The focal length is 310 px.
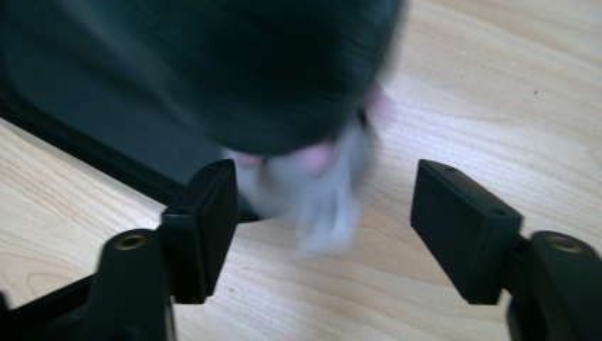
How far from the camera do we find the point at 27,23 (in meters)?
0.23

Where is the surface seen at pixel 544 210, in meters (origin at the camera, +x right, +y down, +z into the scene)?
(0.142, 0.024, 0.178)

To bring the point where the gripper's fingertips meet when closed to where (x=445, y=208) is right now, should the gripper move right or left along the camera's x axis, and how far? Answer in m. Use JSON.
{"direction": "right", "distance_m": 0.031}

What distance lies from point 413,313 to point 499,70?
15.8cm

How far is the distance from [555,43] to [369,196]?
151 mm

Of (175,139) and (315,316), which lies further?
(175,139)

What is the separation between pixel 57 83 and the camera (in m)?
0.22

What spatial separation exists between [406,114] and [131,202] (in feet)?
0.62

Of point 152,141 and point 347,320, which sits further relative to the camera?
point 152,141

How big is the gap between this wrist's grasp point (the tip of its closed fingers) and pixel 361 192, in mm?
83

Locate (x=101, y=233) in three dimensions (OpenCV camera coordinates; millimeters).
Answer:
(-132, 42, 204)

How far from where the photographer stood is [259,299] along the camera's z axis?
188mm

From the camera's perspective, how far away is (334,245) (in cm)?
18.7

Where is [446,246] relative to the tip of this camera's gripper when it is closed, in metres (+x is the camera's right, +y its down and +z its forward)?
(0.031, 0.014, -0.028)

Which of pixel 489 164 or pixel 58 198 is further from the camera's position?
pixel 58 198

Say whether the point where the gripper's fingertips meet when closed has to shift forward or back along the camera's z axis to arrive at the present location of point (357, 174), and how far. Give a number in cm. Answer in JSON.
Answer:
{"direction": "forward", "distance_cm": 7.9}

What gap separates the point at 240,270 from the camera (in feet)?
0.63

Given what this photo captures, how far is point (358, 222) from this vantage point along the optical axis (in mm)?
188

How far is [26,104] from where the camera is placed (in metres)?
0.22

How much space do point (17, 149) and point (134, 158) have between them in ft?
0.29

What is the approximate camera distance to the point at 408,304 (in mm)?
178

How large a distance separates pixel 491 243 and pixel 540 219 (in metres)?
0.14

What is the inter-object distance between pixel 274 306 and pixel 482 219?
0.15 meters

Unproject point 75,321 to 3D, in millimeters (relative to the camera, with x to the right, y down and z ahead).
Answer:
(-41, 27, 55)

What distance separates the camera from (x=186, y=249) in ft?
0.23
